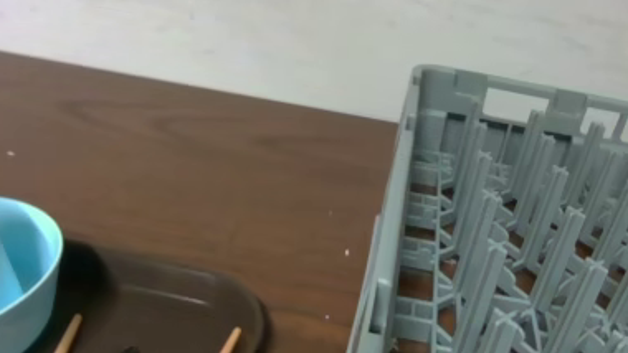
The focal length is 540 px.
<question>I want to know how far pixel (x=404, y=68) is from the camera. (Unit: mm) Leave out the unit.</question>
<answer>584</answer>
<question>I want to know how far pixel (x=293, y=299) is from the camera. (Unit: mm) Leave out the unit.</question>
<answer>350</answer>
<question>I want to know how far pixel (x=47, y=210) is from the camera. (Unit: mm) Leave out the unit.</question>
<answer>414</answer>
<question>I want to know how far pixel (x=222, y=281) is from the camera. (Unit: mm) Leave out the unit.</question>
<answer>344</answer>
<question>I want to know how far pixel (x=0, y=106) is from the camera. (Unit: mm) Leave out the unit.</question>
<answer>553</answer>
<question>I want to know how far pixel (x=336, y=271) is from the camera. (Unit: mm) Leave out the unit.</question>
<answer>378</answer>
